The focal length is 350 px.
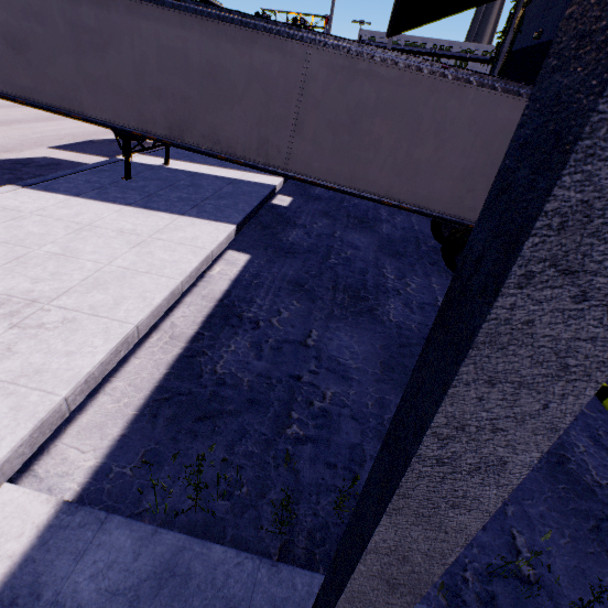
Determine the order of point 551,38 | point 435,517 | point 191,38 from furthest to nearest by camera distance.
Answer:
1. point 551,38
2. point 191,38
3. point 435,517

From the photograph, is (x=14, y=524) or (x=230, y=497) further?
(x=230, y=497)

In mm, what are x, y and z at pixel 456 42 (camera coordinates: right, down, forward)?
(23065, -39785, 55698)

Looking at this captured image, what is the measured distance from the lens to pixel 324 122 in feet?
25.8

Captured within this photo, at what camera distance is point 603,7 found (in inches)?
20.9

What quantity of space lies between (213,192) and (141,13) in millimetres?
3853

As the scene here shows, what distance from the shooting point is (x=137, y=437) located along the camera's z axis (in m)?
3.60

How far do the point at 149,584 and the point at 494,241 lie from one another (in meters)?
3.01

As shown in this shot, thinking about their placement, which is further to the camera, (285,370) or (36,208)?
(36,208)

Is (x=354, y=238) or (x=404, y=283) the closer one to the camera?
(x=404, y=283)

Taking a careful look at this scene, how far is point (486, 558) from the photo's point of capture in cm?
341

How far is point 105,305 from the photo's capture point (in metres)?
4.54

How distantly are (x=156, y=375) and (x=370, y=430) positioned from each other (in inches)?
109

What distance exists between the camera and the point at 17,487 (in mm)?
2722

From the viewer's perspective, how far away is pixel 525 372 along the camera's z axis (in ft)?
2.35

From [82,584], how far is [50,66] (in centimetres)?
1049

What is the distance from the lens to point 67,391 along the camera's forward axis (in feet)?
10.8

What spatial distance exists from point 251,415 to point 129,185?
299 inches

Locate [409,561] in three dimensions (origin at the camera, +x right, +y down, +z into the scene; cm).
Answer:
(34, 83, 114)

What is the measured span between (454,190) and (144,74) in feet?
24.5

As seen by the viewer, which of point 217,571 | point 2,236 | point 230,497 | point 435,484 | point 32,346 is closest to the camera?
point 435,484

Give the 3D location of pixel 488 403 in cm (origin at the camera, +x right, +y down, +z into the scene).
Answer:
(39, 21, 77)

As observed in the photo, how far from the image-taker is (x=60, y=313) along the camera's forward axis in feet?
14.0
